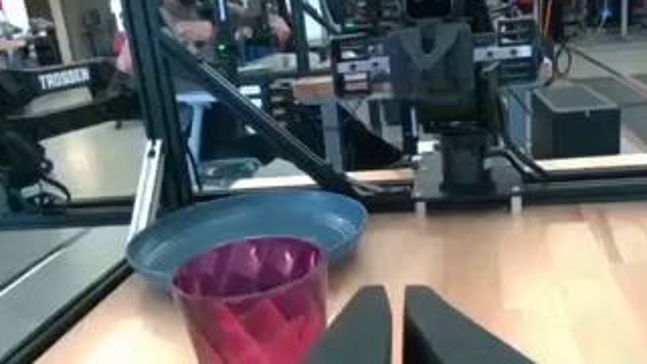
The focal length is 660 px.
The arm's lateral step to align the jaws with the cup at pixel 251,312 is 5.3 centimeters to the left.
Measured along the approach axis, the fingertips are short of the cup at pixel 251,312 by 19.2 centimeters.
